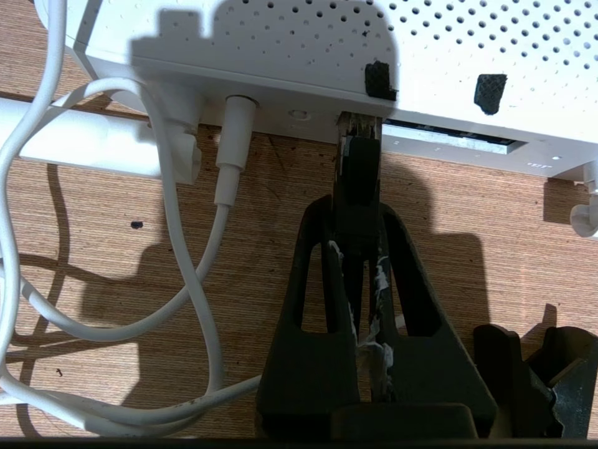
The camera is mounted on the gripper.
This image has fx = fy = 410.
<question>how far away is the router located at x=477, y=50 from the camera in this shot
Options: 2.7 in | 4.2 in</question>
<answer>4.2 in</answer>
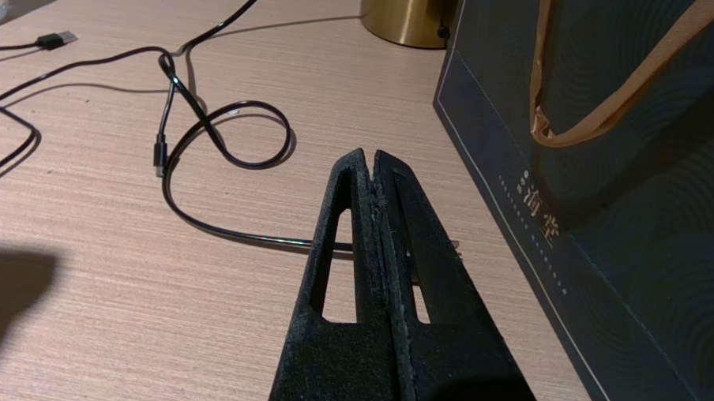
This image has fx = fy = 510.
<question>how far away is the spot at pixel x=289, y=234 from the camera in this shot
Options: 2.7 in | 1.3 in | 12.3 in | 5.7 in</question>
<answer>12.3 in</answer>
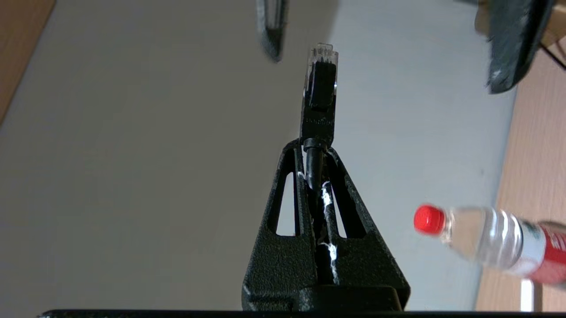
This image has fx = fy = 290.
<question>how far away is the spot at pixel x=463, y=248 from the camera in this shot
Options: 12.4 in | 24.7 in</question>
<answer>12.4 in</answer>
